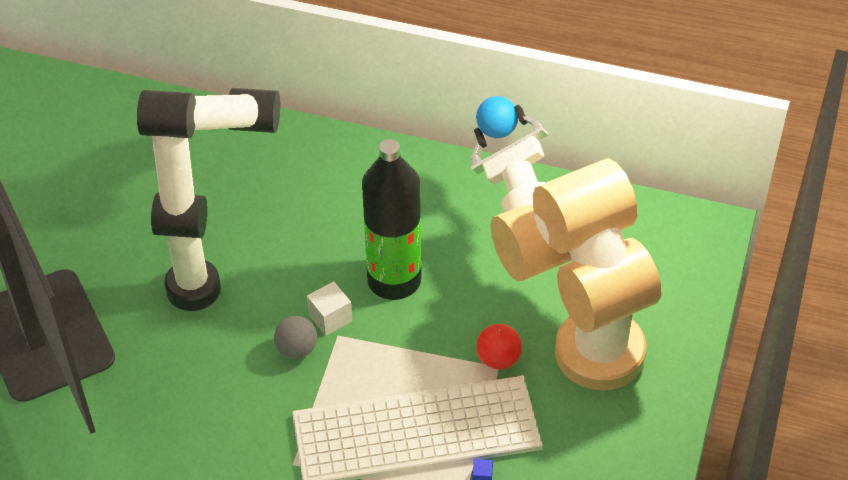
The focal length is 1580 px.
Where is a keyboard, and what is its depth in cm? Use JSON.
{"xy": [416, 430], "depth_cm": 235.6}
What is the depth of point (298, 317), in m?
2.435
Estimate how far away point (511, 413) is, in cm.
237.1
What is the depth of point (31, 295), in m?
2.366
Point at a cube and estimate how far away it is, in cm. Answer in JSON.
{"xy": [482, 469], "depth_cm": 229.5}
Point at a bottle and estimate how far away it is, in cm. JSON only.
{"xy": [392, 224], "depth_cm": 239.1}
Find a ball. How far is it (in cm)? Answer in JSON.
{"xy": [496, 117], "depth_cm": 245.7}
